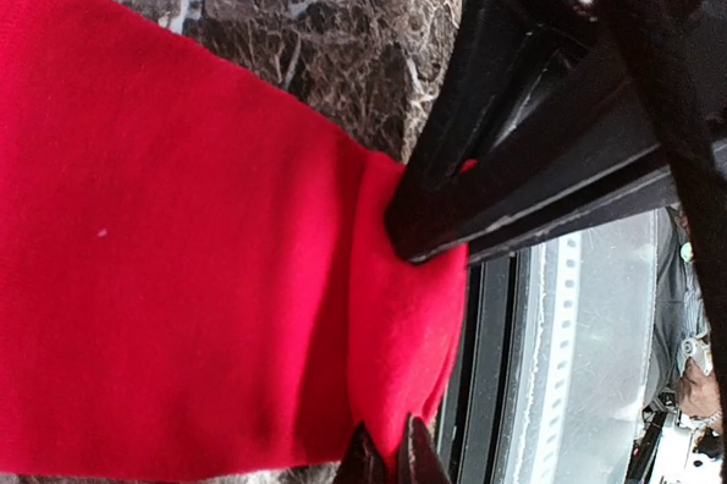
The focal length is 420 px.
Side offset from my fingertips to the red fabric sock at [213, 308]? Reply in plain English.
About 3.3 centimeters left.
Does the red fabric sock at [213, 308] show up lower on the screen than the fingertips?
No.
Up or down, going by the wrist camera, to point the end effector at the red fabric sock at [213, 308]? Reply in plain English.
It's up.
